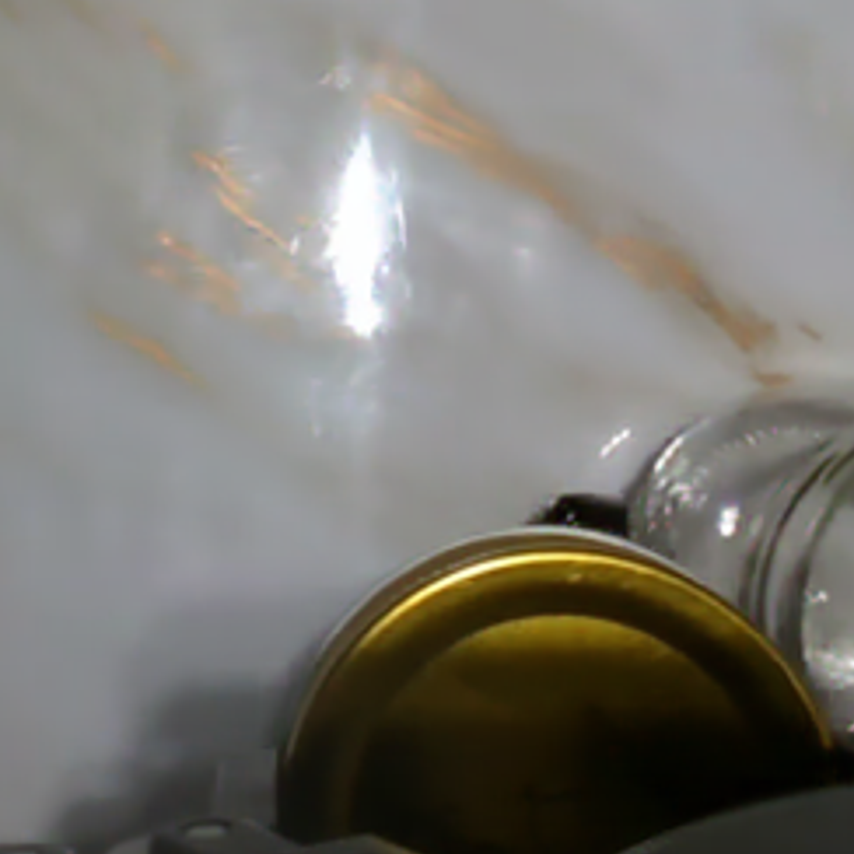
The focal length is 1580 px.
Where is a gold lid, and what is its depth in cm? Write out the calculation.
Position in the image: (551, 708)
Opposite edges: (281, 809), (745, 621)
Size in pixels = √((745 − 281)² + (809 − 621)²) = 501 px
Actual size ≈ 6.4 cm
Depth = focal length × actual size ÷ size in pixels = 1580 × 6.4 ÷ 501 = 20.2 cm
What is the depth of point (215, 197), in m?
0.328
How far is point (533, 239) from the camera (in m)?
0.329
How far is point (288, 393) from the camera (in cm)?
32.7
